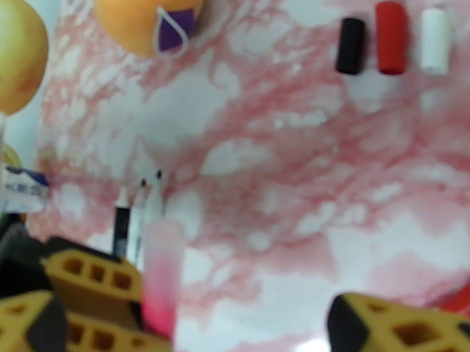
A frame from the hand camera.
Q1. Which way, right or left in the camera's view, would the white plastic cap at 436,42 move if kicked on the side turned away from the stubby black plastic cap at 350,47?
A1. Left.

Q2. Is the stubby black plastic cap at 350,47 closest to the right or left edge of the photo?
A2. Right.

Q3. Which vertical edge of the picture, left or right, is furthest from the red plastic cap at 392,38?
A3. Left.

